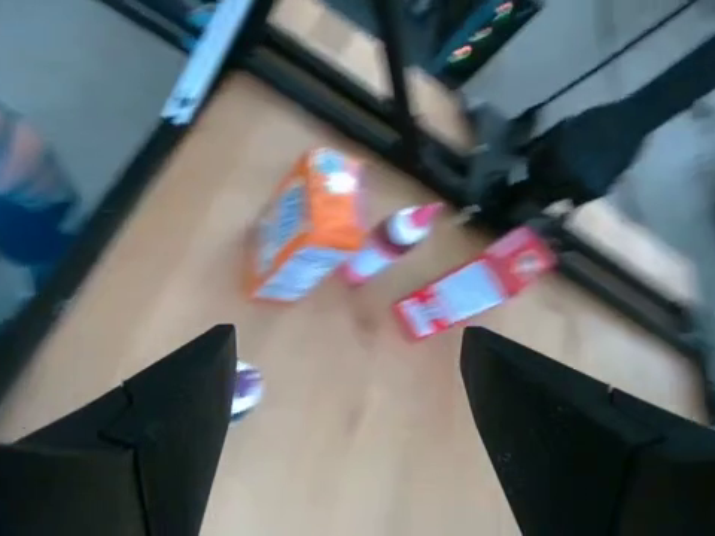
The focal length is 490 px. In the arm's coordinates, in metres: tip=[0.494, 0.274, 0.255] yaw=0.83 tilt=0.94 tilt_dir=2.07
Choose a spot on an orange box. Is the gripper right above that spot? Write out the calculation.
Orange box: pixel (309, 233)
Where the gripper would land: (162, 469)
Error right in the image: about 0.054 m
Error up in the image: about 0.133 m
Image right, in the arm's axes = (cos(yaw), sin(yaw)) = (cos(0.83), sin(0.83)) = (0.675, 0.738)
Image up, in the arm's axes = (-sin(yaw), cos(yaw)) = (-0.738, 0.675)
Move = error right * image right + error up * image up = 0.054 * (0.675, 0.738) + 0.133 * (-0.738, 0.675) = (-0.062, 0.130) m
Target = tip + move = (0.494, 0.274) + (-0.062, 0.130) = (0.432, 0.404) m
Distance to move = sqrt((-0.062)^2 + 0.130^2) = 0.144 m
Lined up (within 0.02 m)? 0.144 >= 0.02, so no
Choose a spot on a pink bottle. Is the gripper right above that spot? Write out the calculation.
Pink bottle: pixel (398, 233)
Where the gripper would land: (162, 469)
Error right in the image: about 0.146 m
Error up in the image: about 0.175 m
Image right, in the arm's axes = (cos(yaw), sin(yaw)) = (cos(0.83), sin(0.83)) = (0.675, 0.738)
Image up, in the arm's axes = (-sin(yaw), cos(yaw)) = (-0.738, 0.675)
Move = error right * image right + error up * image up = 0.146 * (0.675, 0.738) + 0.175 * (-0.738, 0.675) = (-0.031, 0.226) m
Target = tip + move = (0.494, 0.274) + (-0.031, 0.226) = (0.463, 0.500) m
Distance to move = sqrt((-0.031)^2 + 0.226^2) = 0.228 m
Lined up (within 0.02 m)? 0.228 >= 0.02, so no
